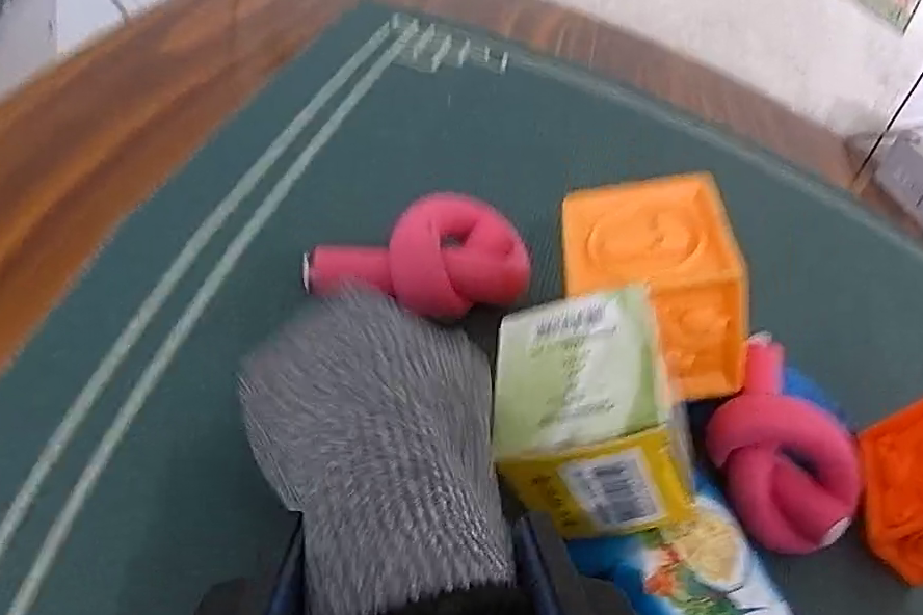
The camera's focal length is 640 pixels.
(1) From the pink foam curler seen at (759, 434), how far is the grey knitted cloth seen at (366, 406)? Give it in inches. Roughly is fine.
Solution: Close to 5 inches.
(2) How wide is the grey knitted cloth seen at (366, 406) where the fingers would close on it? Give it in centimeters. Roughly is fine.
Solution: I'd estimate 5 centimeters.
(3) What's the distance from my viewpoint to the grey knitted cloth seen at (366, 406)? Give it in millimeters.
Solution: Somewhere near 117 millimeters.
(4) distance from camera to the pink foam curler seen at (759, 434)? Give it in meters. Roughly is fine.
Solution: Estimated at 0.18 meters.
